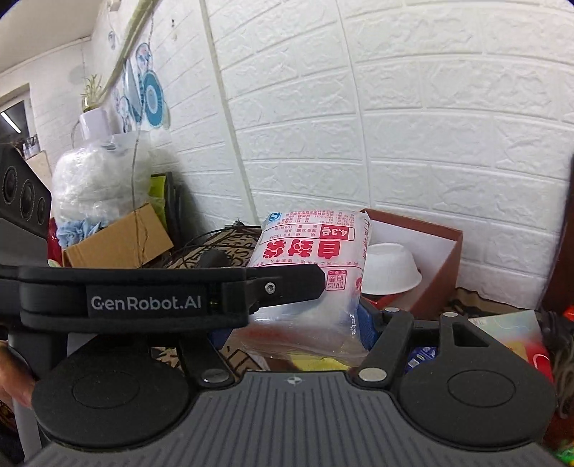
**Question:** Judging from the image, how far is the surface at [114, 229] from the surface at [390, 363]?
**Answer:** 80.7 cm

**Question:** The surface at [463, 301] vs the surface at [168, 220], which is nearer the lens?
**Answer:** The surface at [463, 301]

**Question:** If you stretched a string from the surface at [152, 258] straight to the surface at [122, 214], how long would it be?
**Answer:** 17.7 cm

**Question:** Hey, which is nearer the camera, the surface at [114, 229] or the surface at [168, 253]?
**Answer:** The surface at [114, 229]

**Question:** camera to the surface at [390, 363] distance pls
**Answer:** 6.0 cm

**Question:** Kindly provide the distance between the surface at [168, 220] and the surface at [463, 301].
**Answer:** 83.3 cm

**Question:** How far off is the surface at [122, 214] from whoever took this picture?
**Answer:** 71.4 cm

